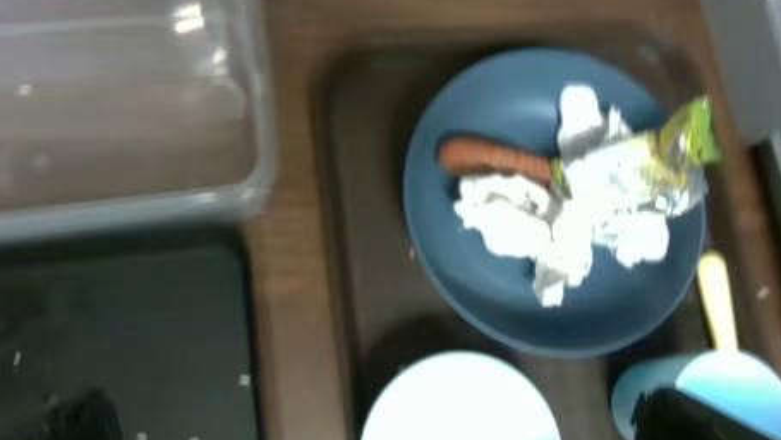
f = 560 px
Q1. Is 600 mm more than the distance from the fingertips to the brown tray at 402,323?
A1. yes

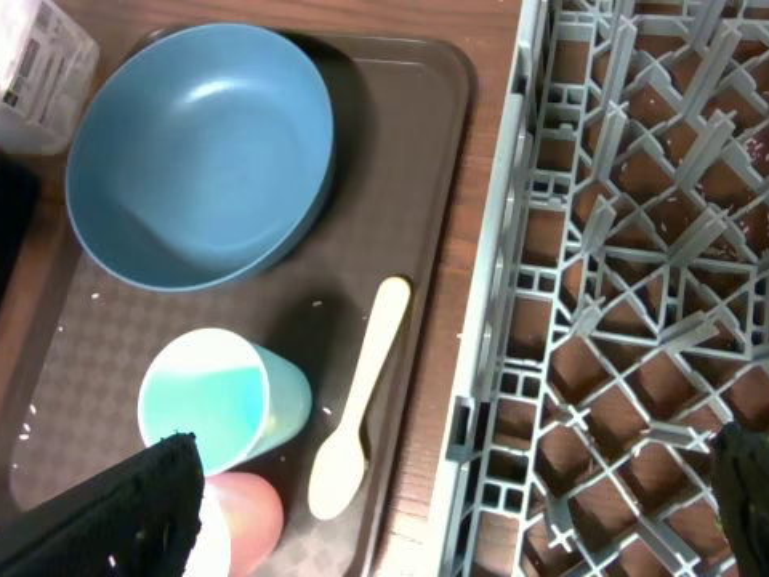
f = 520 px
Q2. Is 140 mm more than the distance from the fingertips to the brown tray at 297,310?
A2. no

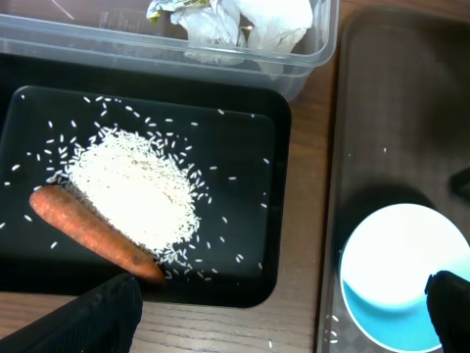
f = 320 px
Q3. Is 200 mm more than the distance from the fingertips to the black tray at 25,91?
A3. no

